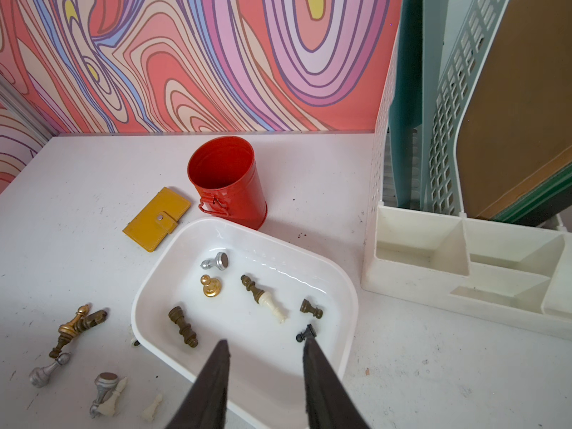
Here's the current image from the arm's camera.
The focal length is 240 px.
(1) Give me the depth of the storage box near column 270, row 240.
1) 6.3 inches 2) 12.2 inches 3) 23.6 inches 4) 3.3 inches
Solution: 2
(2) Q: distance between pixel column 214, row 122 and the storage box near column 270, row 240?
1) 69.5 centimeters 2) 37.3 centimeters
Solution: 2
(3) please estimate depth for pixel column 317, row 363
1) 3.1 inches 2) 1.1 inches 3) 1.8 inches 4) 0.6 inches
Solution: 1
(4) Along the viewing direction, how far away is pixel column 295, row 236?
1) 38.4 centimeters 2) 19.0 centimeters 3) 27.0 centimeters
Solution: 1
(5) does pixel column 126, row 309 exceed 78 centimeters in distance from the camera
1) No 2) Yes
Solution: 1
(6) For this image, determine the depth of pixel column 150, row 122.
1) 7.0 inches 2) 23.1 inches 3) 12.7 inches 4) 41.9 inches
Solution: 2
